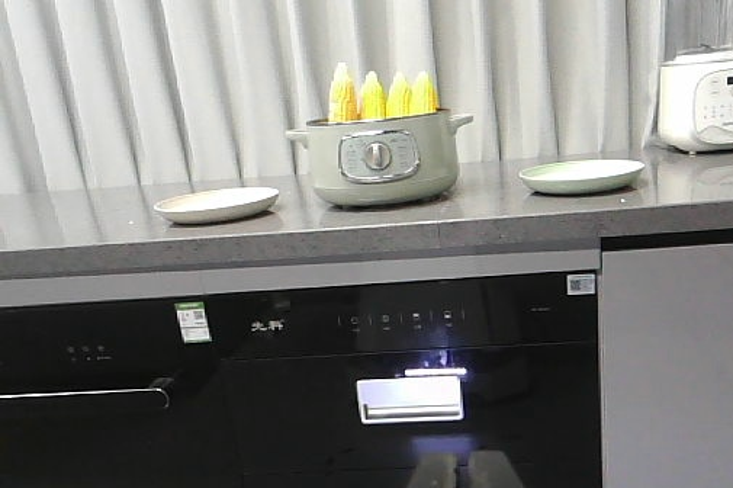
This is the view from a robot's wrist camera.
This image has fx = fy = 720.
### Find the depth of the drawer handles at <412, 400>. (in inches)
44.7

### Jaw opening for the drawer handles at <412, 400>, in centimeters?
7.3

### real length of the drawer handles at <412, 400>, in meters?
0.166

